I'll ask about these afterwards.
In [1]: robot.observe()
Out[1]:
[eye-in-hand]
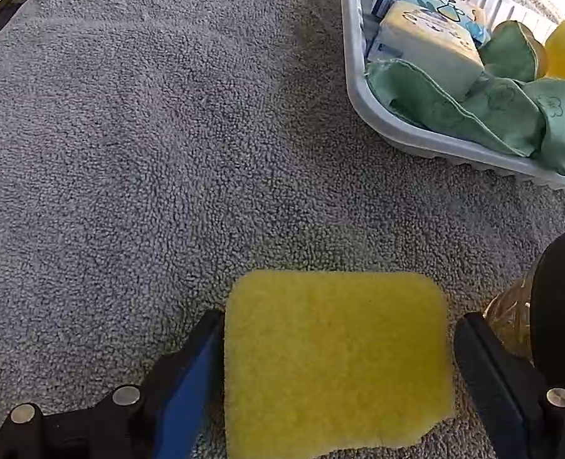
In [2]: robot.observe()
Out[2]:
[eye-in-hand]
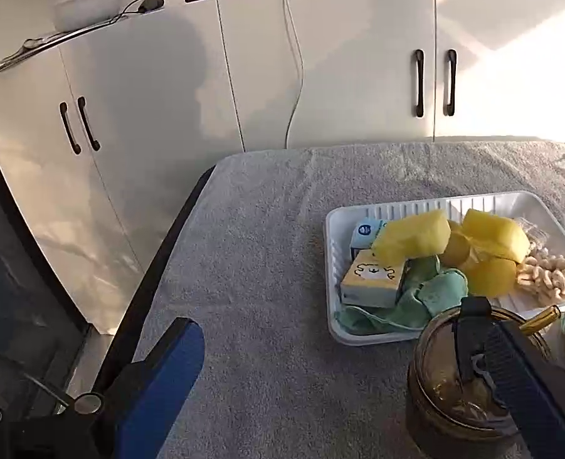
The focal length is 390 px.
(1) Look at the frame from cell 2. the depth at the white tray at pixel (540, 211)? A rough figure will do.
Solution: 39 cm
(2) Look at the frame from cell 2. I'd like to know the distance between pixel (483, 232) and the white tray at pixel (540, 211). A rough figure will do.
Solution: 13 cm
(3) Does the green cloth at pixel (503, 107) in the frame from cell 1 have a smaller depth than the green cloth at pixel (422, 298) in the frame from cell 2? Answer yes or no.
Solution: yes
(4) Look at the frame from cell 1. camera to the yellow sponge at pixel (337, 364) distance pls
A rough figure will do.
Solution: 10 cm
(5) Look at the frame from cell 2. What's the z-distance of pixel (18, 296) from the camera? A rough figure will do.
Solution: 104 cm
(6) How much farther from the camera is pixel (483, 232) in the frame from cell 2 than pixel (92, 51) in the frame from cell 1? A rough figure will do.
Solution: 17 cm
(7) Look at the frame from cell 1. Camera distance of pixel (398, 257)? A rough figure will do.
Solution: 15 cm
